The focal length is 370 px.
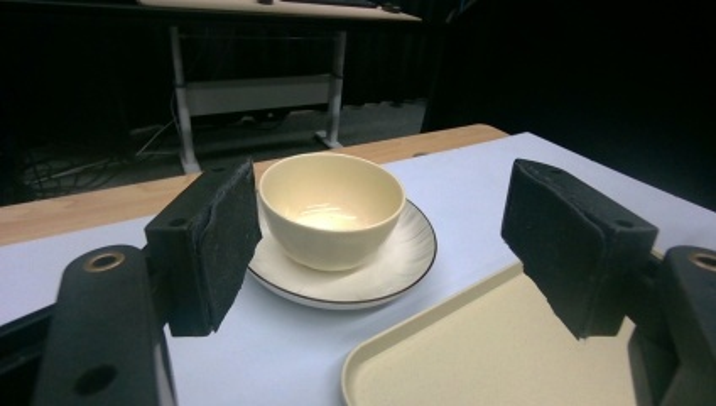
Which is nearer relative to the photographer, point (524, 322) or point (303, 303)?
point (303, 303)

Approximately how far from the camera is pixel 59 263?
0.974ft

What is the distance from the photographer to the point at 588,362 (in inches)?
10.84

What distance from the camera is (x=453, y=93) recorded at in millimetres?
1473

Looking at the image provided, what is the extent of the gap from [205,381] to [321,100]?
1.804 m

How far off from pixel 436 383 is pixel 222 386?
14.0cm

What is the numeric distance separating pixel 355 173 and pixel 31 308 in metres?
0.269

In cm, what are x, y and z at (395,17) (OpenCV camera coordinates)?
(12.9, -63.3, 124.8)

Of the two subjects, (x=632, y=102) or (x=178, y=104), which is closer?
(x=632, y=102)

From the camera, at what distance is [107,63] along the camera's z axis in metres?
1.370

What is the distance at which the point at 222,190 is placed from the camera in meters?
0.085

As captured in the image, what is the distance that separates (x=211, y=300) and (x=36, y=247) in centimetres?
33.6

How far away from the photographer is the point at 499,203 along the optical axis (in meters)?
0.463

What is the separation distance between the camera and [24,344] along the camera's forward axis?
0.205ft

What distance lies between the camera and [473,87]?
136.5cm

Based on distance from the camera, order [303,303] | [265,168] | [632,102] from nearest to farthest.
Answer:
1. [303,303]
2. [265,168]
3. [632,102]

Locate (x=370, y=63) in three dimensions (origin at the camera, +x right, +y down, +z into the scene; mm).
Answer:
(83, -923, 2421)

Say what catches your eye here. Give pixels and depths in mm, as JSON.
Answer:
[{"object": "bowl", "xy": [328, 207], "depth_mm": 367}]
